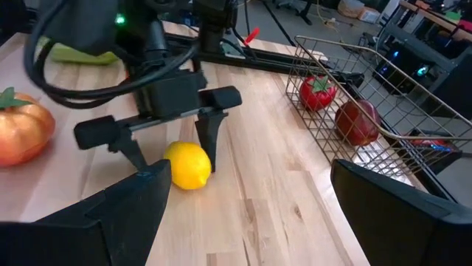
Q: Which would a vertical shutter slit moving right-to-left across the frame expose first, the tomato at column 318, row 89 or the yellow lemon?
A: the tomato
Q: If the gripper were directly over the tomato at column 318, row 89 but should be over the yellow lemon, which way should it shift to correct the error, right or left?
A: left
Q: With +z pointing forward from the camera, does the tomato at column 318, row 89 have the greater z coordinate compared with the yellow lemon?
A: yes
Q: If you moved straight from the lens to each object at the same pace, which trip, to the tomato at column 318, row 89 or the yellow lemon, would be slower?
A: the tomato
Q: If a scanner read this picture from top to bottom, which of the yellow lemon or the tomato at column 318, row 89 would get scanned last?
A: the yellow lemon
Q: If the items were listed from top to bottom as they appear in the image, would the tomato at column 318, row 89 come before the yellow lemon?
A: yes
